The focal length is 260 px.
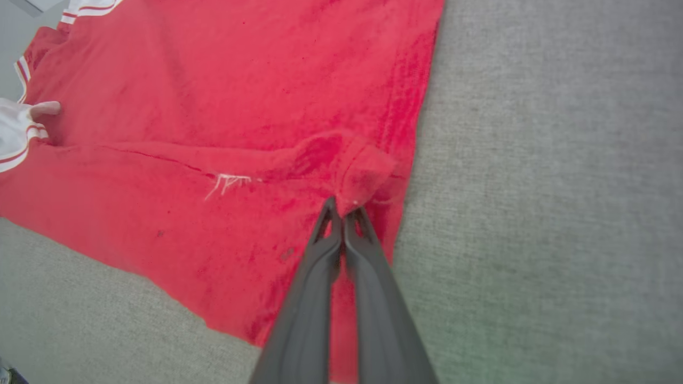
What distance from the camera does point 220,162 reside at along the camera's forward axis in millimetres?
147

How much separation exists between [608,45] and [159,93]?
0.877 ft

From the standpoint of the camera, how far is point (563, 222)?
0.099 metres

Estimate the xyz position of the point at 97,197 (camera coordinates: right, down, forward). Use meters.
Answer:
(-0.169, 0.005, 0.177)

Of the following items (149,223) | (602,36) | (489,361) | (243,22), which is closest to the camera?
(489,361)

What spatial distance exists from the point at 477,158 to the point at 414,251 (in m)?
0.050

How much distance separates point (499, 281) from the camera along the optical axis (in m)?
0.100

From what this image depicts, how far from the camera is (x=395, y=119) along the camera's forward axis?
0.421 feet

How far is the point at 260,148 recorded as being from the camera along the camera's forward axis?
0.147m

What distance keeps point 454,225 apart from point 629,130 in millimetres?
83

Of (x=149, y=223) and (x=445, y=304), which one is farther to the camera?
(x=149, y=223)

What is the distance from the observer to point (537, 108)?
11.4 cm

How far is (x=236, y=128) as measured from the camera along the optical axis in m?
0.157

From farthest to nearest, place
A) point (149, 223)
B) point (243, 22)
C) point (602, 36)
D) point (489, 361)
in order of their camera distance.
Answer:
point (243, 22) > point (149, 223) > point (602, 36) > point (489, 361)

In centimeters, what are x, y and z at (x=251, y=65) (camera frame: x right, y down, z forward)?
(-5.8, -8.2, 17.1)

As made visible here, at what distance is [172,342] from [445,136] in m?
0.177

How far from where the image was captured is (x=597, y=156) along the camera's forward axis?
4.03 inches

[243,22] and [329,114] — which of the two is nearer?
[329,114]

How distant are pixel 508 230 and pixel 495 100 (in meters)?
0.061

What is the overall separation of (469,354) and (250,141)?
0.146m

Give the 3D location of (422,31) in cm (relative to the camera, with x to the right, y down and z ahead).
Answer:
(4.5, -8.5, 13.9)

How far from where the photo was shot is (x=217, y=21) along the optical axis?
201mm
